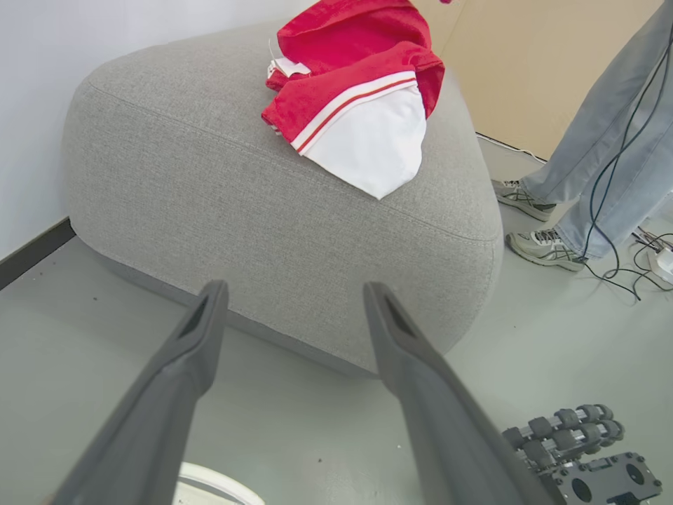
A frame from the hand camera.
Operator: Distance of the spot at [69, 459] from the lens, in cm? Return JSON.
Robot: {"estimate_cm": 34.2}
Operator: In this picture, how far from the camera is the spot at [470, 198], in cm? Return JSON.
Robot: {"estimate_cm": 37.6}
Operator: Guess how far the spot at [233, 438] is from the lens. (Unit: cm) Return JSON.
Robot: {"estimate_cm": 42.5}
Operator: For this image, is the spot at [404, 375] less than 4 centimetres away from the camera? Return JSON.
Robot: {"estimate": false}
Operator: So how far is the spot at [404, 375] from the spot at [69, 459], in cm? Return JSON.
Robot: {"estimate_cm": 45.2}
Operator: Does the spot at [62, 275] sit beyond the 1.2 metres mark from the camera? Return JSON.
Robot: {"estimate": false}
